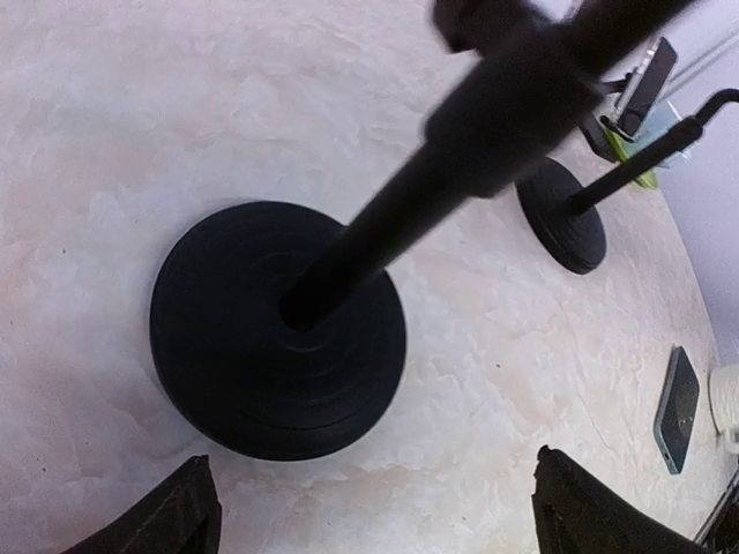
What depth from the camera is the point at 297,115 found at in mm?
226

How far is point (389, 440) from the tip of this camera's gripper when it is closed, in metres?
0.085

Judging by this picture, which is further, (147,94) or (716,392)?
(716,392)

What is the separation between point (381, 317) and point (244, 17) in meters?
0.233

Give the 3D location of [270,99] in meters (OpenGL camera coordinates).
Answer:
(-0.059, 0.105, -0.222)

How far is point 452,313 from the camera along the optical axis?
22.4 cm

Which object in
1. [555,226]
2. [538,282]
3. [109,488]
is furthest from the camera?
[555,226]

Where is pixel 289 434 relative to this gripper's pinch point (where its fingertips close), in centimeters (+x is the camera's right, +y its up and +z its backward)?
(-3.2, -0.8, -4.9)

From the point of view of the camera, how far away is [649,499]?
25.9 centimetres

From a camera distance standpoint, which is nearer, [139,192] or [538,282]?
[139,192]

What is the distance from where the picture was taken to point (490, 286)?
0.816 ft

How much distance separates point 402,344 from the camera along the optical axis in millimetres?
186

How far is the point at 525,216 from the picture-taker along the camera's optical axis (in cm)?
30.4

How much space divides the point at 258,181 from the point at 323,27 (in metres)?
0.174

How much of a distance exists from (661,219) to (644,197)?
5.2 centimetres

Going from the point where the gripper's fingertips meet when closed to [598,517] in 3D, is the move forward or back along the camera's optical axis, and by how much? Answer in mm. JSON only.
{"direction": "back", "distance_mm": 33}

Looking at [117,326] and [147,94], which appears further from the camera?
[147,94]

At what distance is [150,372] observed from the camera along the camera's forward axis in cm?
13.8

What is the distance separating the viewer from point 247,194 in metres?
0.190

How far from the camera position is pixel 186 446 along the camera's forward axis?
0.438 feet

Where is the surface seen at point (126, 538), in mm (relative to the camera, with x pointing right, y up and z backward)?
(-45, -48, -55)

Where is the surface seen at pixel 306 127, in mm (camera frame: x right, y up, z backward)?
(-38, 88, -227)

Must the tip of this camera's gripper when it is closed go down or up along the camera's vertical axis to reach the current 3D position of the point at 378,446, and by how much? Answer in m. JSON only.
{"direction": "down", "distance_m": 0.024}

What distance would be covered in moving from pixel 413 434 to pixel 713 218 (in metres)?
0.760

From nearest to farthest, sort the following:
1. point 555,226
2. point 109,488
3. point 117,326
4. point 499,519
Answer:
1. point 109,488
2. point 117,326
3. point 499,519
4. point 555,226

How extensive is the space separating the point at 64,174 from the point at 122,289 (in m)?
0.065

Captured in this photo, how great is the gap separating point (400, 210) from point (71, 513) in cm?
15.1
